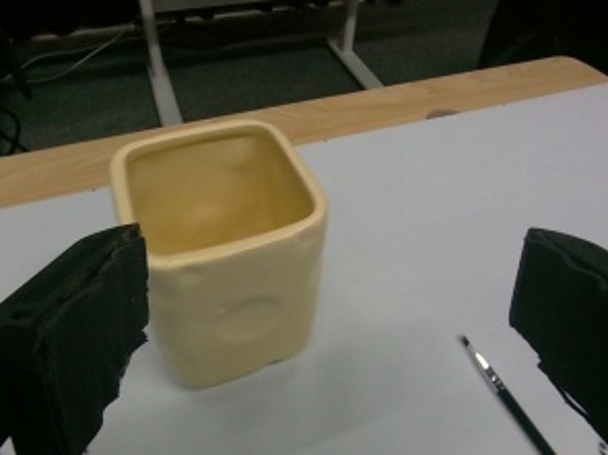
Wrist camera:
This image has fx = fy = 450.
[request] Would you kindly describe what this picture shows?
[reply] A pale yellow, square-shaped container and a thin paintbrush rest on a white surface with a wooden edge, with dark gripper fingers visible at either side.
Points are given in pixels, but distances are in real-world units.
[request] how far apart the point at (130, 48) and the point at (353, 155)
[reply] around 1776 mm
[request] From the cup at (223, 266), how far is the point at (221, 340)?
[reply] around 53 mm
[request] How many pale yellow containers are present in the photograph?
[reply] One
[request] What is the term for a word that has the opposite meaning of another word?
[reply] An antonym
[request] What distance is there between the point at (108, 320) and the point at (161, 40)?
[reply] around 2087 mm
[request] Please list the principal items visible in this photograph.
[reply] Yellow container, paintbrush, table, gripper fingers
